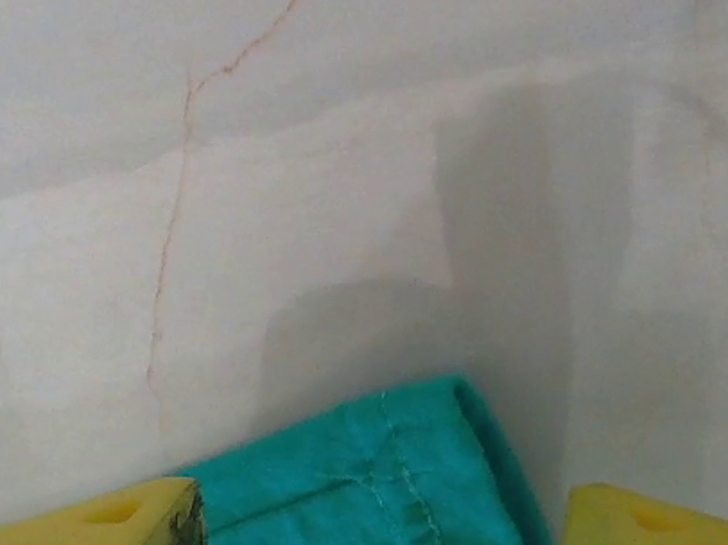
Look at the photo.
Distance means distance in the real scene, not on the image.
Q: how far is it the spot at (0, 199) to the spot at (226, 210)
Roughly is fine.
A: Around 0.04 m, point to point.
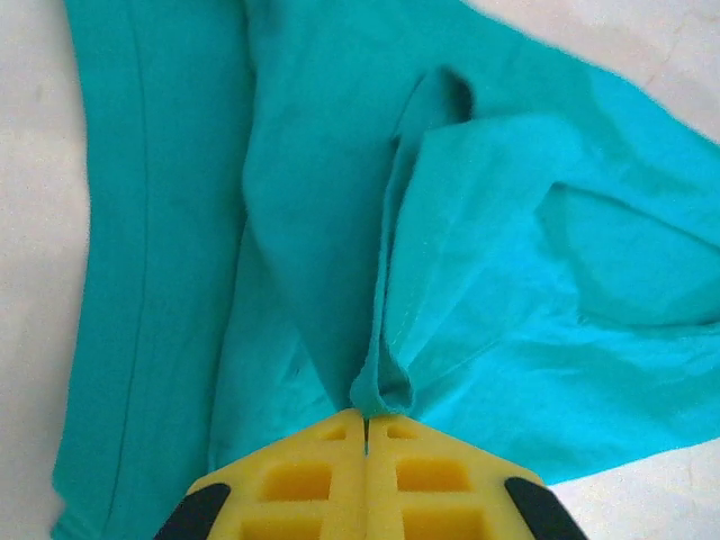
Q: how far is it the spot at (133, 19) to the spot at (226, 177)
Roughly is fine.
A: Around 0.05 m, point to point.
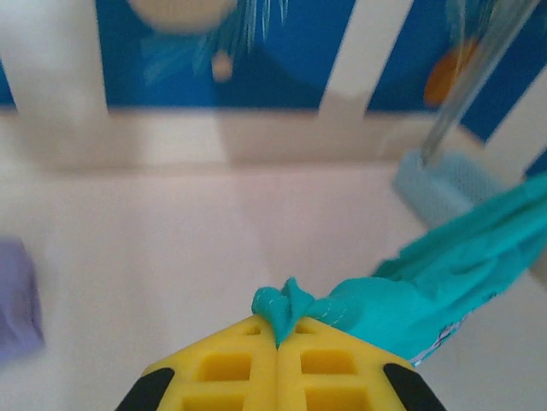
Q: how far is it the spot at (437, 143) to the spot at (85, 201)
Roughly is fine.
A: Around 0.87 m, point to point.
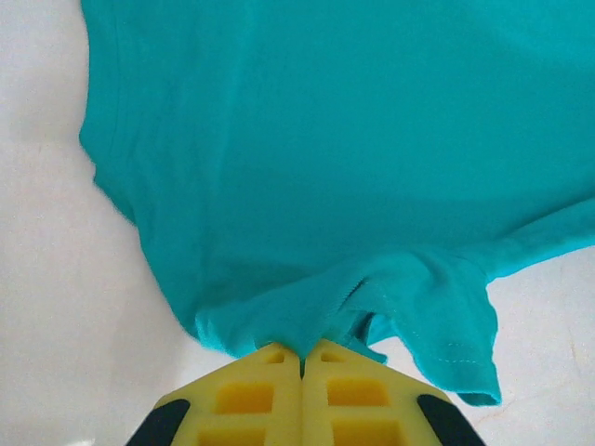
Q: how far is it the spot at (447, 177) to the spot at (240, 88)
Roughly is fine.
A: Around 0.17 m, point to point.
